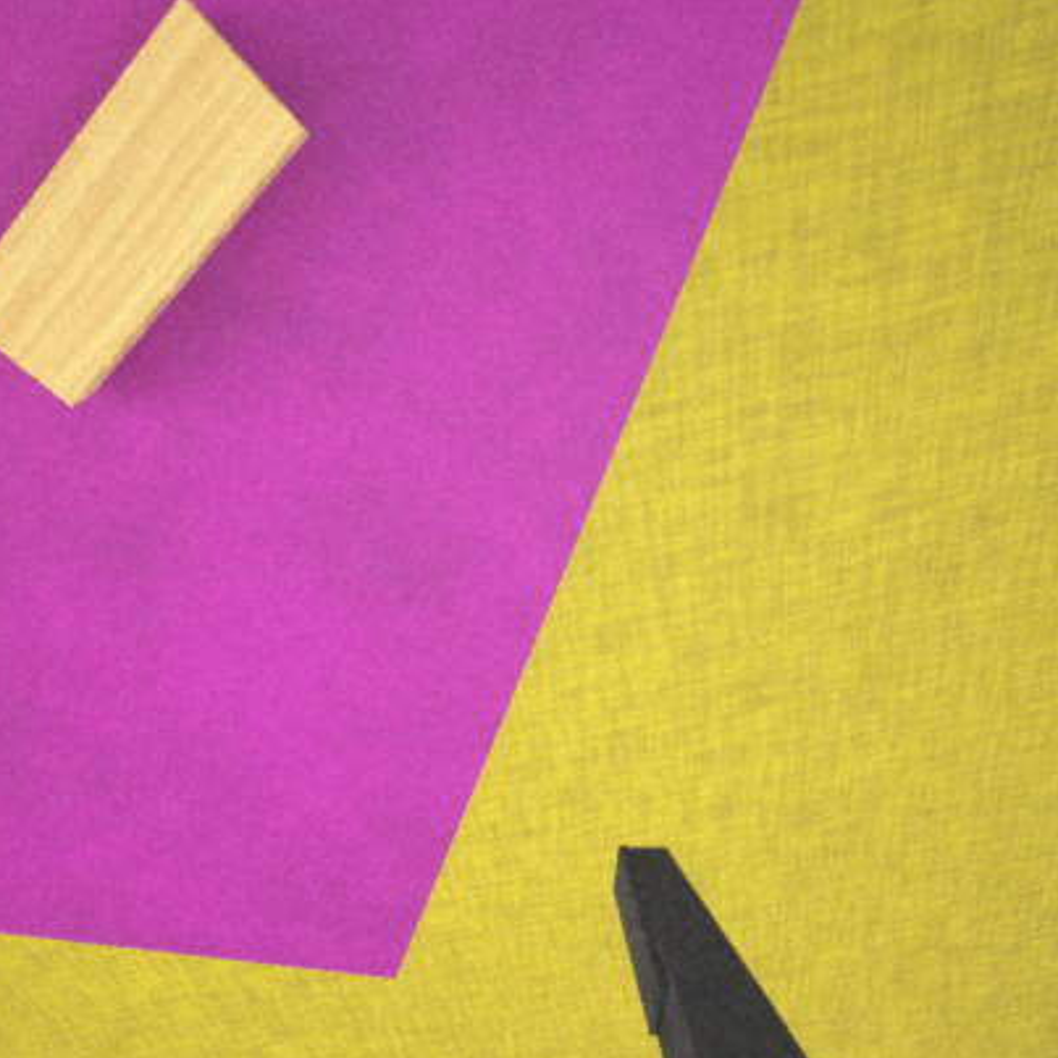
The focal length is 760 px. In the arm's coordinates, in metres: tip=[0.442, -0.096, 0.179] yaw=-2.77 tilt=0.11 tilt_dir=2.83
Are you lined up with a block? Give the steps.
Block: at (132, 208)
Spot straight below the gripper: (334, 477)
Error right in the picture: about -0.045 m
Error up in the picture: about 0.079 m
Picture right, in the arm's axes = (cos(yaw), sin(yaw)) = (cos(-2.77), sin(-2.77)) = (-0.932, -0.363)
Picture up, in the arm's axes = (-sin(yaw), cos(yaw)) = (0.363, -0.932)
Move = error right * picture right + error up * picture up = -0.045 * (-0.932, -0.363) + 0.079 * (0.363, -0.932) = (0.071, -0.057) m
New position = tip + move = (0.442, -0.096) + (0.071, -0.057) = (0.513, -0.153) m
Distance to move = sqrt(0.071^2 + (-0.057)^2) = 0.091 m
Lined up (within 0.02 m)? 0.091 >= 0.02, so no
